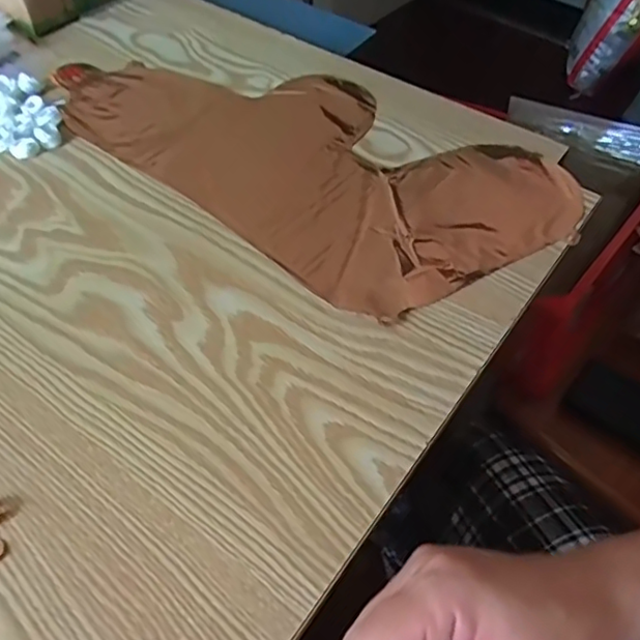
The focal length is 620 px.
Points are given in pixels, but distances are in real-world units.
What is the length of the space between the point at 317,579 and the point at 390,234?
23.6 cm

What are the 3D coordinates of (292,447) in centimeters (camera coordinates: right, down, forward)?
(-1.5, 7.0, 33.5)

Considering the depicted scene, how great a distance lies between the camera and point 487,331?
1.254ft

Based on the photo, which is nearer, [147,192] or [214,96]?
[147,192]

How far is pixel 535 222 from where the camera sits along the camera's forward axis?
0.439m

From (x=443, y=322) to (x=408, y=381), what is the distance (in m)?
0.051

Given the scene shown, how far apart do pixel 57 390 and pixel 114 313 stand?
6.1cm

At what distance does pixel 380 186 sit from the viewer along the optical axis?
0.460m

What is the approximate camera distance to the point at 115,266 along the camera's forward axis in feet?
1.373

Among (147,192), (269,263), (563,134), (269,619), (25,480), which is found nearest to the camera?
(269,619)

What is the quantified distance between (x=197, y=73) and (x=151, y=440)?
0.372 meters

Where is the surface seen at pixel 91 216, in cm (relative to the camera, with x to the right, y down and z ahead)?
(-16.7, -7.5, 45.1)

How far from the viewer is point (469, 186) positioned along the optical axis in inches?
18.19

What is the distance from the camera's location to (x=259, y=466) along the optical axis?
329 millimetres

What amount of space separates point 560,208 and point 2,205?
0.410 metres

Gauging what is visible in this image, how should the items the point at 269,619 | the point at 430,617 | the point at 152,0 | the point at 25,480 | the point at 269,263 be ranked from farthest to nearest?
1. the point at 152,0
2. the point at 269,263
3. the point at 25,480
4. the point at 269,619
5. the point at 430,617

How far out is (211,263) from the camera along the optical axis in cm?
42.1

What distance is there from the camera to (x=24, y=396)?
1.172ft

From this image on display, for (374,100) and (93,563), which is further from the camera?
(374,100)

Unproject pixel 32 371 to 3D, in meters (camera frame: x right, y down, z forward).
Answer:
(-0.172, 0.031, 0.368)

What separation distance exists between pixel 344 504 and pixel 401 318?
0.126 m

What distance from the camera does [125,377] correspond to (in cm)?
36.4

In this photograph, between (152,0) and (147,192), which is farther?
(152,0)
